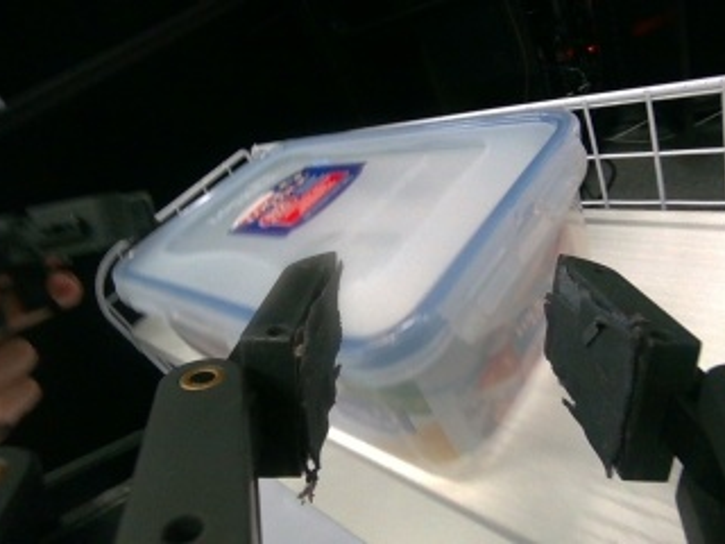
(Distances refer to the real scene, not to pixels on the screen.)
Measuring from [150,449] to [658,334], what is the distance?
0.07 m

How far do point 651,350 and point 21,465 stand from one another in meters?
0.08

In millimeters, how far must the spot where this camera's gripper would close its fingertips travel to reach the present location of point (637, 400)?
49

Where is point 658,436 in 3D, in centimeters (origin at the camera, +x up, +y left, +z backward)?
(-2.6, -4.6, -7.3)

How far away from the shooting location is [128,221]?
0.830ft

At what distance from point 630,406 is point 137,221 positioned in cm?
24.6

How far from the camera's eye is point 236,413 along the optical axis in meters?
0.06

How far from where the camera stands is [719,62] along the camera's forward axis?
1.50 metres

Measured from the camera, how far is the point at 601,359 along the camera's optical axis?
81mm

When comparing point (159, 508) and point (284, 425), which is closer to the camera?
point (159, 508)

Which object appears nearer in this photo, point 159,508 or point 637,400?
point 159,508

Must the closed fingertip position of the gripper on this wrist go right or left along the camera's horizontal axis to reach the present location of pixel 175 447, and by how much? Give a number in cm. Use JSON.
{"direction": "left", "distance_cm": 3.8}

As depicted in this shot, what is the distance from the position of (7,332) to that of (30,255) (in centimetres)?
5.5

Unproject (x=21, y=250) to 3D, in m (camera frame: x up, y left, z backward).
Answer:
(0.010, 0.157, -0.237)

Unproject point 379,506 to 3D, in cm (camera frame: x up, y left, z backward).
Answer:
(-17.5, -1.3, -36.7)

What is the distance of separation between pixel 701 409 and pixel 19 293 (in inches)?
11.70

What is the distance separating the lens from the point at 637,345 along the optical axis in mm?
70

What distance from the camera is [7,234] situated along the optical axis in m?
0.23

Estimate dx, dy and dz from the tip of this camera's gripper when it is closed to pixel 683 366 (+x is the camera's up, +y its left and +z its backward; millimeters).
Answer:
(-7, -30, 43)

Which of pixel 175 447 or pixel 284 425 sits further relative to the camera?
pixel 284 425

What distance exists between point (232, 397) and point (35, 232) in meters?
0.21

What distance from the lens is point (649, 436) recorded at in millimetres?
73

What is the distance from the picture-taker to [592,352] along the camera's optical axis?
0.276 ft

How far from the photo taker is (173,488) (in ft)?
0.17
